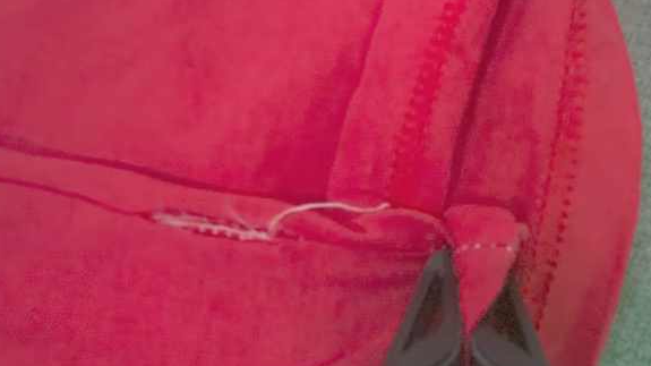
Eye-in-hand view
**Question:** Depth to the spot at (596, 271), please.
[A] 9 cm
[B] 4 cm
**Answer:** [A] 9 cm

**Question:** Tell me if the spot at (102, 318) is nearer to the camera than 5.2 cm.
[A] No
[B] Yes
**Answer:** [A] No

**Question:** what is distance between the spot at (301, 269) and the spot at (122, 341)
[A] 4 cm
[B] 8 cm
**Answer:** [A] 4 cm

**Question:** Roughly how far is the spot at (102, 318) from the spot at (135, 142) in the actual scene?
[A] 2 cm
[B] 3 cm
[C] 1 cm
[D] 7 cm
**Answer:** [B] 3 cm

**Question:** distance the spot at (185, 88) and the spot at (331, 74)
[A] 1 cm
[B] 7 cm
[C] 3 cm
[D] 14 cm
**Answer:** [C] 3 cm

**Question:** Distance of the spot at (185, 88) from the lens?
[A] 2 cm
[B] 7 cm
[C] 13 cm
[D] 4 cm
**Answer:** [C] 13 cm

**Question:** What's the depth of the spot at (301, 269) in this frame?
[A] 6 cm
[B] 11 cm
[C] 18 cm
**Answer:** [B] 11 cm

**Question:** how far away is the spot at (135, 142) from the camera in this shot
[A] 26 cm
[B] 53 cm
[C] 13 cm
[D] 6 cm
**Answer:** [C] 13 cm

